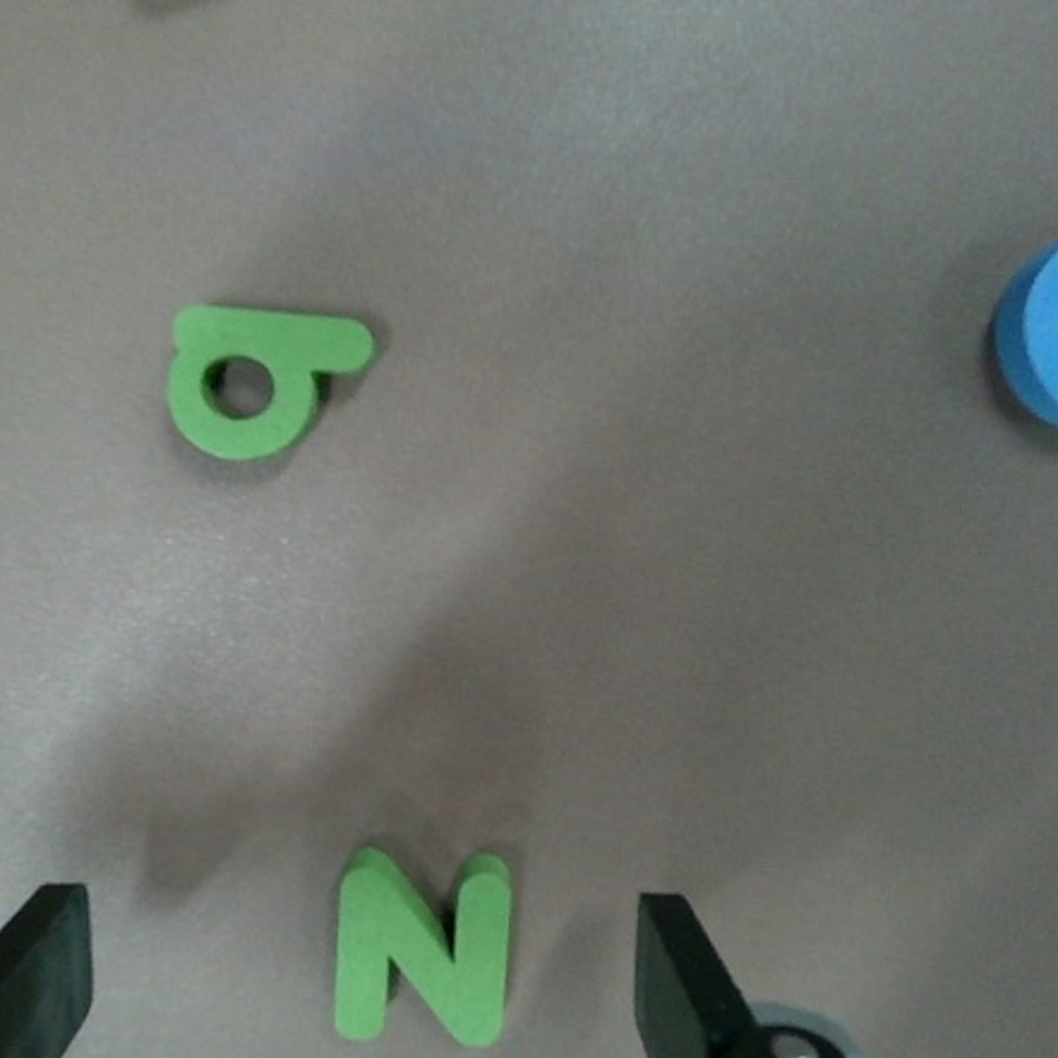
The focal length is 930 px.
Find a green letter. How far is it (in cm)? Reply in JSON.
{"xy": [392, 924], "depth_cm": 16.0}
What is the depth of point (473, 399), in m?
0.158
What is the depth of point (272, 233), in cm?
15.6
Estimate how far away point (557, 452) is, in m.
0.159
